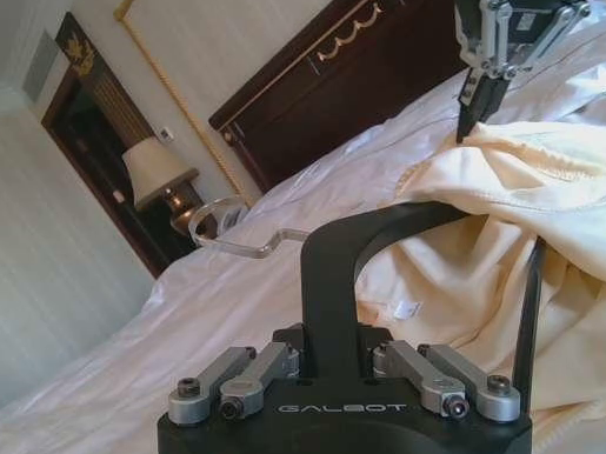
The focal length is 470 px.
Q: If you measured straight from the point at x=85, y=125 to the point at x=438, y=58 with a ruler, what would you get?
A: 3.05 m.
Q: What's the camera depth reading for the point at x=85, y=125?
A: 3.77 m.
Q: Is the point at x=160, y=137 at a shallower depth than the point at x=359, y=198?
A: No.
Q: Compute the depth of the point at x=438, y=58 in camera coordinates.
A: 1.75 m.
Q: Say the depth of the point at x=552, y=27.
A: 0.30 m.
